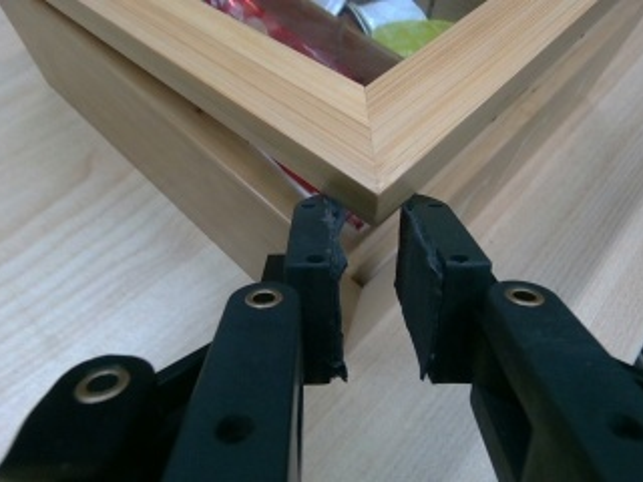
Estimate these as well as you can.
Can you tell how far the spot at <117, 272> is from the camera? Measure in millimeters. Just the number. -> 195
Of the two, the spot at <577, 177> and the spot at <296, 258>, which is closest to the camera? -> spot at <296, 258>
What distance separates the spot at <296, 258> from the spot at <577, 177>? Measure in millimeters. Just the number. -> 214
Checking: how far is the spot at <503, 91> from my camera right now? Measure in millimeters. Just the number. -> 113
